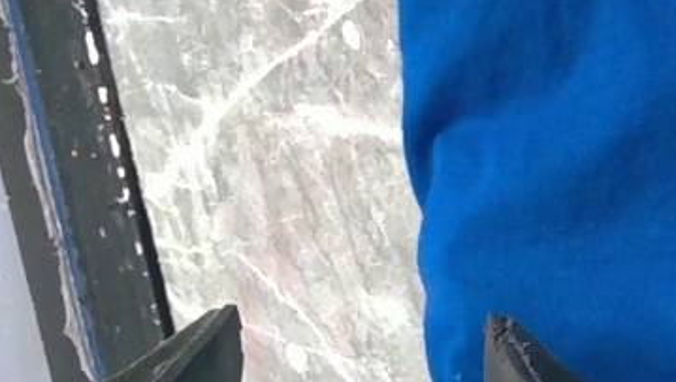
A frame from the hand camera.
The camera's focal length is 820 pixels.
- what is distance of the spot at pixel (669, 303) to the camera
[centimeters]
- 14.6 centimeters
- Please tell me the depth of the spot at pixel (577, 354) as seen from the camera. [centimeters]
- 15.7 centimeters
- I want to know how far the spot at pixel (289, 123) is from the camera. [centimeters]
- 25.7 centimeters
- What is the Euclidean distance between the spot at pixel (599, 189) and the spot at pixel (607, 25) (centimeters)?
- 3.1 centimeters
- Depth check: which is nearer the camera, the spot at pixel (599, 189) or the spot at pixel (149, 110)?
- the spot at pixel (599, 189)
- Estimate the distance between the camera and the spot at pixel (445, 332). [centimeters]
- 17.5 centimeters
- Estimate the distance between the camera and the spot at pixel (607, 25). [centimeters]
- 15.3 centimeters
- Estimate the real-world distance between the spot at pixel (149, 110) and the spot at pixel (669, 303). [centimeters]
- 22.3 centimeters
